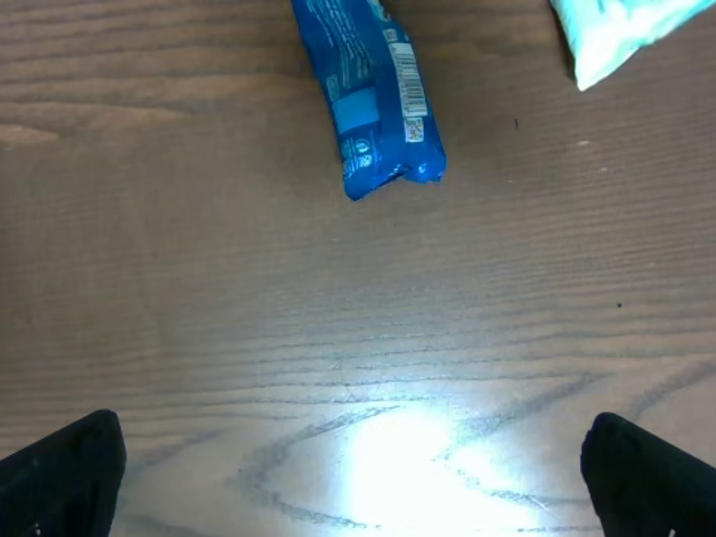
[request] Please find the distance between the blue packet located at [357, 44] and the gripper's fingertips. (in cm)
[reply] 19.8
[request] Please find the distance between the barcode located at [403, 58] and the gripper's fingertips. (in cm)
[reply] 19.5
